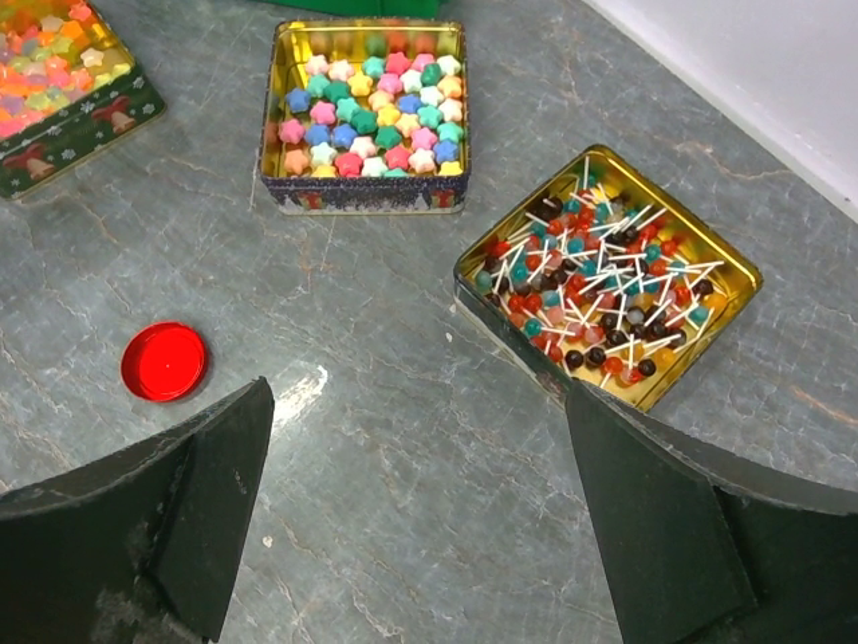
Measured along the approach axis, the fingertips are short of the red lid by 168 mm.
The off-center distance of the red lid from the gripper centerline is 206 mm to the left.
